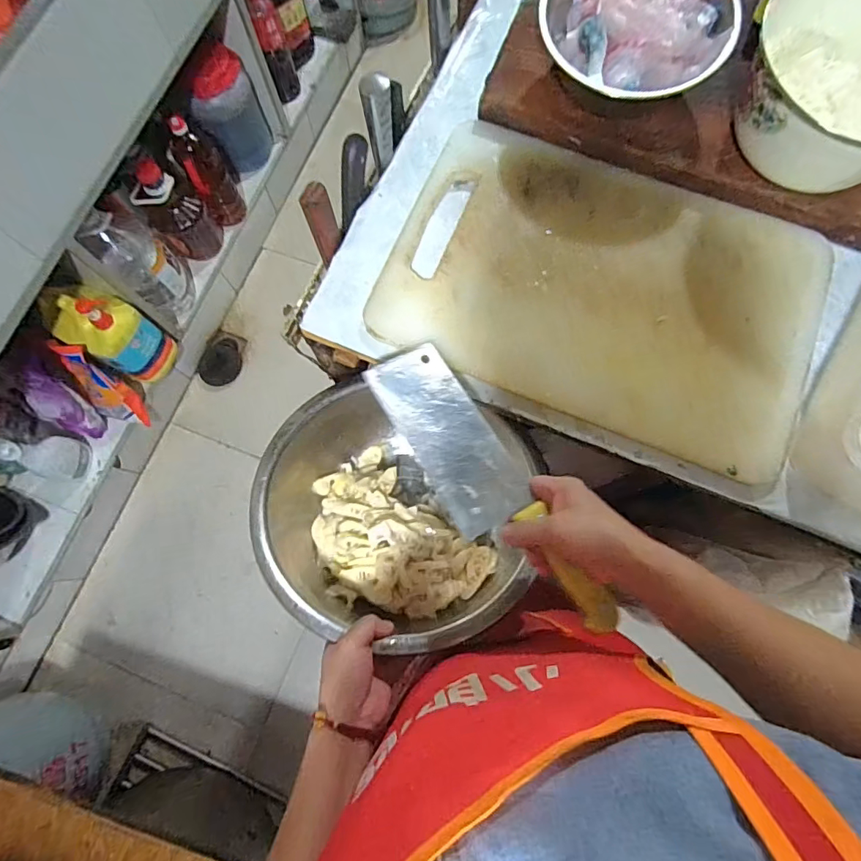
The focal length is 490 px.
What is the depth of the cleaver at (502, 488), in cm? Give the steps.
Opposite edges: (400, 353), (598, 632)
Real size ≈ 29.0 cm
Apparent size = √((598 - 400)² + (632 - 353)²) = 342 px
Depth = focal length × real size / apparent size = 490 × 29.0 / 342 = 41.5 cm
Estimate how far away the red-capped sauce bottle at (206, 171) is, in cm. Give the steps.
Opposite edges: (172, 115), (240, 222)
Real size ≈ 33.1 cm
Apparent size = √((240 - 172)² + (222 - 115)²) = 127 px
Depth = focal length × real size / apparent size = 490 × 33.1 / 127 = 127.7 cm
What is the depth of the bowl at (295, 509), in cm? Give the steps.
Opposite edges: (256, 469), (543, 469)
Real size ≈ 31.2 cm
Apparent size = 543 - 256 = 287 px
Depth = focal length × real size / apparent size = 490 × 31.2 / 287 = 53.3 cm
